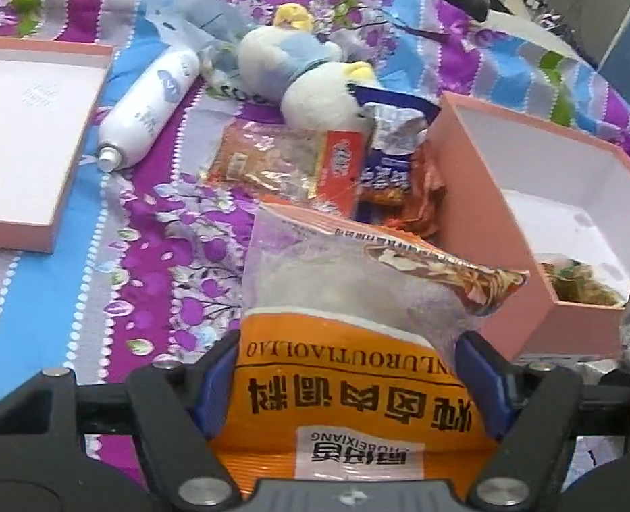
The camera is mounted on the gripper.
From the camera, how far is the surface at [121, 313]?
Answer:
36.9 centimeters
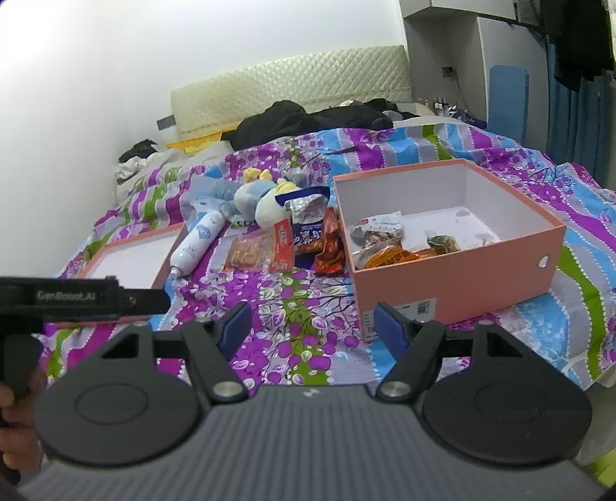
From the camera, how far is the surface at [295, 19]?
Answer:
168.5 centimeters
